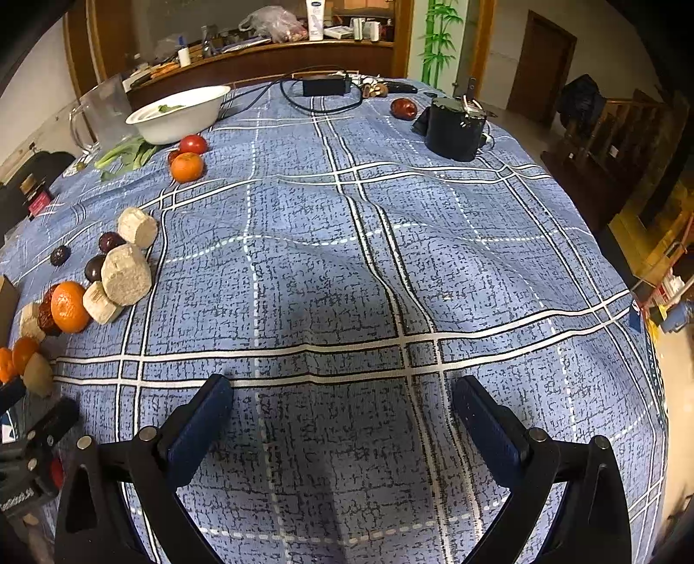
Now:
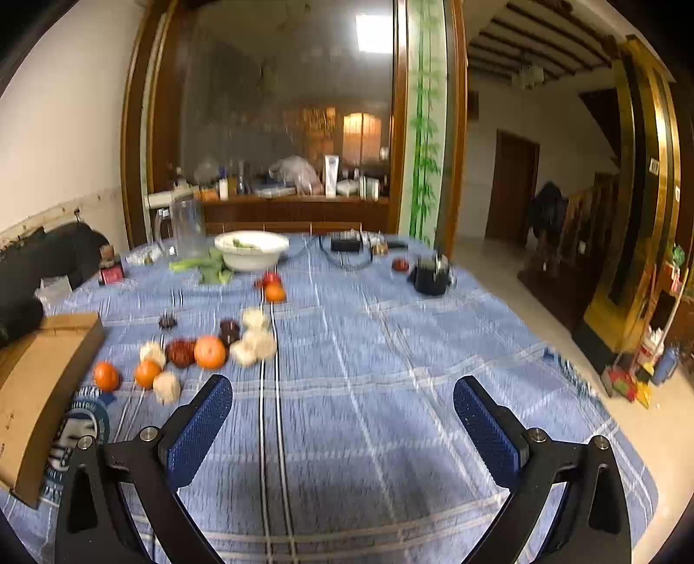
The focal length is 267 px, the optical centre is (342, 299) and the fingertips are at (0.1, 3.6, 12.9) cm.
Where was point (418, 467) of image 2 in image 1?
out of view
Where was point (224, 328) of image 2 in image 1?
[102, 249]
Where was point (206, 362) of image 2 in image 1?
[63, 324]
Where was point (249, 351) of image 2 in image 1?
[100, 298]
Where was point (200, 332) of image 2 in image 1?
[82, 265]
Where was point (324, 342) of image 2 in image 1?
[232, 258]
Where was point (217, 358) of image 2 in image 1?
[74, 315]
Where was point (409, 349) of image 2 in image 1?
[405, 272]
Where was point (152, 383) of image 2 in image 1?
[23, 371]
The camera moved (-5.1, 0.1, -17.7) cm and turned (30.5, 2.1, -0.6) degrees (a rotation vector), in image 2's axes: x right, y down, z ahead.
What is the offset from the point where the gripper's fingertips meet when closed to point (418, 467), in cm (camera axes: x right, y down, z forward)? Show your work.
In image 1: out of view, so can't triangulate
Estimated depth ≈ 17.3 cm
Right of the camera ≈ 6.0 cm
Down from the camera ≈ 13.2 cm
From the fingertips = (right, down, depth) − fingertips = (6.0, 13.2, 17.3) − (0.1, 3.6, 12.9) = (5.9, 9.6, 4.4) cm
Between the fingers? no
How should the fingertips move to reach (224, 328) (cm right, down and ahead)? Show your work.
In image 1: (102, 249)
Lens distortion: too large to triangulate
Estimated depth ≈ 31.5 cm
Right of the camera ≈ -15.0 cm
Down from the camera ≈ 3.7 cm
From the fingertips = (right, down, depth) − fingertips = (-15.0, 3.7, 31.5) − (0.1, 3.6, 12.9) = (-15.1, 0.1, 18.6) cm
Between the fingers? no
